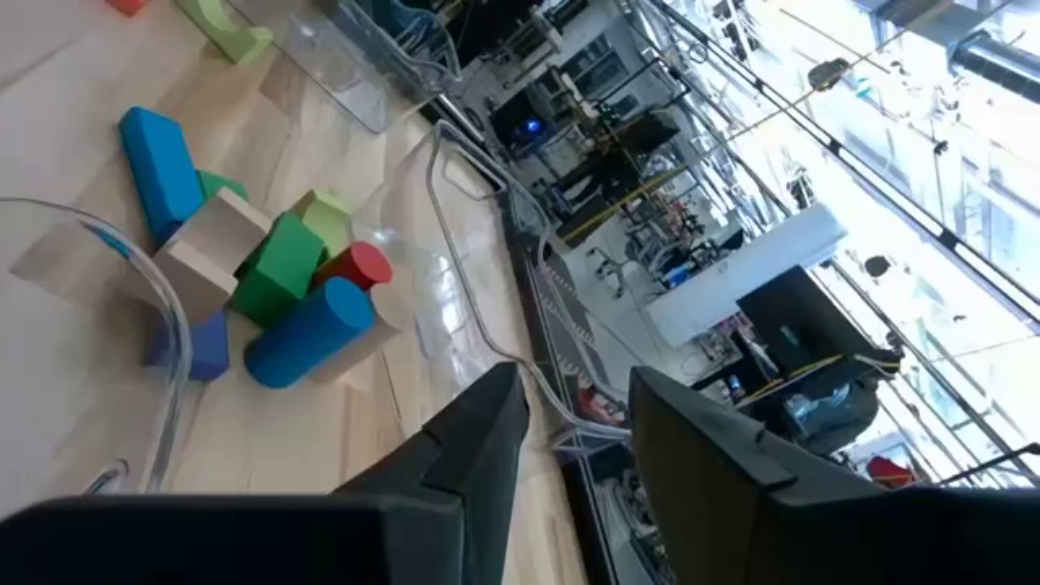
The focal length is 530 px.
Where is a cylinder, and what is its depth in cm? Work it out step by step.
Pixel: (330, 319)
Endpoints: (251, 374), (363, 294)
Span in pixels = sqrt((363 - 251)^2 + (374 - 294)^2) = 138 px
True span: about 6.8 cm
Distance = focal length * true span / span in pixels = 530 * 6.8 / 138 = 26.1 cm
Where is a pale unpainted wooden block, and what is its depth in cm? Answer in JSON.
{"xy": [225, 229], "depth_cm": 24.7}
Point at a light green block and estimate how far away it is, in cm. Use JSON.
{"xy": [244, 41], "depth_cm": 39.9}
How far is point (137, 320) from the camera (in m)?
0.224
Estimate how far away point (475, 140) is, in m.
0.847
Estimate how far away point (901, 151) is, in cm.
379.9
